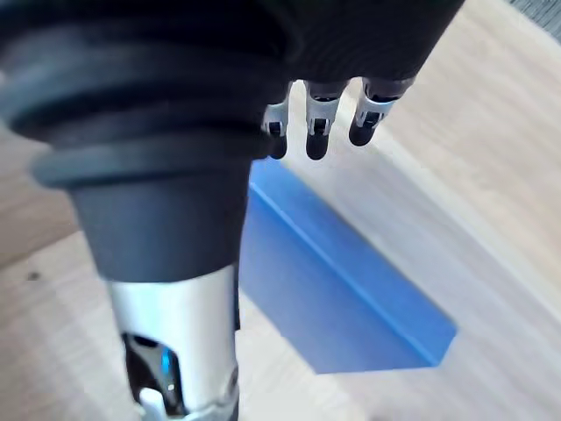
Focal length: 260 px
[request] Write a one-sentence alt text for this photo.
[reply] A black and silver robotic hand hovers over a blue object on a pale wooden surface.
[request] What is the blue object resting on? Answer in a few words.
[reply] A light wooden surface
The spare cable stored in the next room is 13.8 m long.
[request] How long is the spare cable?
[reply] The spare cable is 13.8 m long.
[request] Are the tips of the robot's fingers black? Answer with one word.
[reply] Yes
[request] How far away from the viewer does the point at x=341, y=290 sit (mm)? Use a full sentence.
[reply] The camera sees the point at x=341, y=290 at a depth of 128 millimeters.
